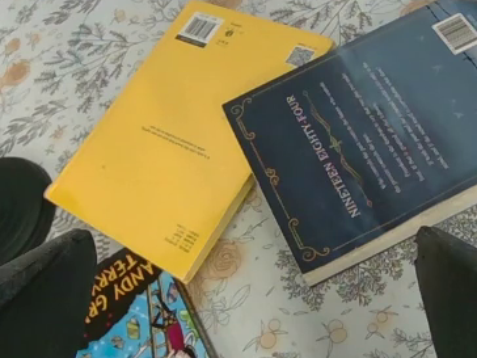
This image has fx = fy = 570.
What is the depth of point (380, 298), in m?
0.37
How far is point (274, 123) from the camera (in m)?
0.40
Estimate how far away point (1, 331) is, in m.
0.10
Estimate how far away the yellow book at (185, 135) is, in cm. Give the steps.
Real size ≈ 21.5 cm
Opposite edges: (116, 241), (262, 18)
Size in the image = sqrt((262 - 116)^2 + (241 - 18)^2) = 267 px
Depth = focal length * real size / size in the image = 570 * 21.5 / 267 = 45.9 cm
